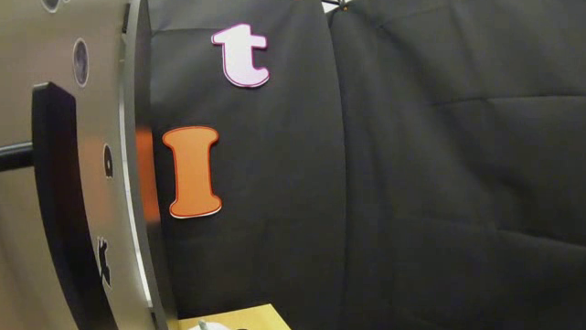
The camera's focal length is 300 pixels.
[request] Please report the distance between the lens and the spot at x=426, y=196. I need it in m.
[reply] 0.76 m
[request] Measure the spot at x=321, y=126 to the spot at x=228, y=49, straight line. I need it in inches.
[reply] 16 in
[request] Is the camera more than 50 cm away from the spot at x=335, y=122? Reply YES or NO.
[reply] YES
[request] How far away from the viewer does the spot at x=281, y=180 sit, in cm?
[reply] 90 cm
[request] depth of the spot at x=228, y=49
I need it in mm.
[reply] 852 mm
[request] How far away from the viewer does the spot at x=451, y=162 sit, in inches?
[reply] 28 in
